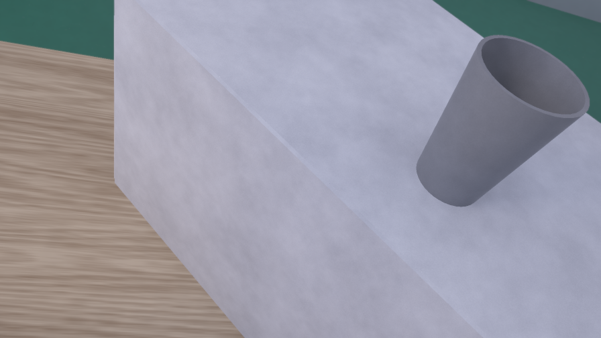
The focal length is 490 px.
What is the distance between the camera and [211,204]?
18.67 inches

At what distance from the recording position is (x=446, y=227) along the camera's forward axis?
351 mm

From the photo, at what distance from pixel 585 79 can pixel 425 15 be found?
2442 mm

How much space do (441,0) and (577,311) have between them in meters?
2.61

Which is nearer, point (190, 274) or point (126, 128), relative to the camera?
point (126, 128)

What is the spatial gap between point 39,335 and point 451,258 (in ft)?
1.36

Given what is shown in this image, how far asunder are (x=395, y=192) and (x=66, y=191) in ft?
1.43

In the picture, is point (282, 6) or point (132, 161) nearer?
point (282, 6)

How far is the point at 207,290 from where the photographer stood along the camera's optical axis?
571mm

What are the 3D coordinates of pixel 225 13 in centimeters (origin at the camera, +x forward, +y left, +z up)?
(44.0, 6.7, 14.0)

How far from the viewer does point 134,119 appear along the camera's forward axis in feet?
1.69

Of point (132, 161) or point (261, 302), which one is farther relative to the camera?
point (132, 161)

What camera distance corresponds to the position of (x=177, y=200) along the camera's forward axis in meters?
0.52

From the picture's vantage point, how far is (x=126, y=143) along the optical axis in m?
0.56

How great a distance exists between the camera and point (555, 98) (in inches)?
13.00

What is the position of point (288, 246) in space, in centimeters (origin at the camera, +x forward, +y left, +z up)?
(41.0, 1.0, -6.5)

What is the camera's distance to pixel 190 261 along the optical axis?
569 mm
